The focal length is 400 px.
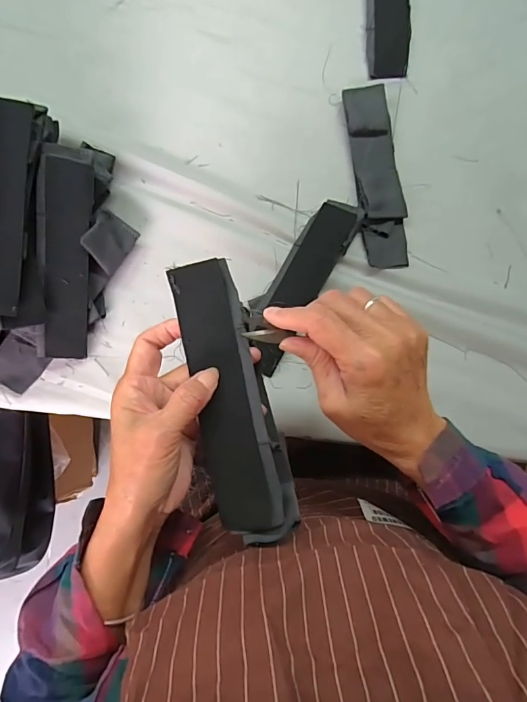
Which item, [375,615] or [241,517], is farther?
[241,517]

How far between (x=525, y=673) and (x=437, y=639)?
43 millimetres

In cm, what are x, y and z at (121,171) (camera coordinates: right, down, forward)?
(-15.1, -19.2, 42.9)

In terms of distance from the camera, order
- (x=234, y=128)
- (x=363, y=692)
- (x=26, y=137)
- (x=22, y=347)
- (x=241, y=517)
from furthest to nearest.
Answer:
(x=234, y=128), (x=22, y=347), (x=26, y=137), (x=241, y=517), (x=363, y=692)

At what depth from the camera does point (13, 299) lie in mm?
354

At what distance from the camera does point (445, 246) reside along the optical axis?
1.401ft

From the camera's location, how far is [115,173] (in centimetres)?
42.7

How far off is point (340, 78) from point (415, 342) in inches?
14.12

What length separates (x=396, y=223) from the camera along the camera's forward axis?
42.7cm

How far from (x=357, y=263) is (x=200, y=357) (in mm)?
220

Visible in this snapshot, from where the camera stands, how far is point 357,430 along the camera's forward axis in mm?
255

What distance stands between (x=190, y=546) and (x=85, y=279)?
0.892 feet

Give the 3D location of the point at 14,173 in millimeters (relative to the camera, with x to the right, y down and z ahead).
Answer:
(-216, -155, 348)

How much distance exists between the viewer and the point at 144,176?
0.43 m

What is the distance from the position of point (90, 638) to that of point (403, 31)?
63.4 centimetres

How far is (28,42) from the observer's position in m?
0.45

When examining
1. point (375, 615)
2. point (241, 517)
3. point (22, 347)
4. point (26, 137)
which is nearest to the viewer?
point (375, 615)

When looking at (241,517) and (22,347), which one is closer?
(241,517)

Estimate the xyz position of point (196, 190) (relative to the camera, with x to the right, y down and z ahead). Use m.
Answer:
(-0.073, -0.175, 0.435)

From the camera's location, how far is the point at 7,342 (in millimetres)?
393

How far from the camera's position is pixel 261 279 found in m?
0.42

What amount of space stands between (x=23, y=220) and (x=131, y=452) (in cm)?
24.5

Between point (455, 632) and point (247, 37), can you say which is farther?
point (247, 37)
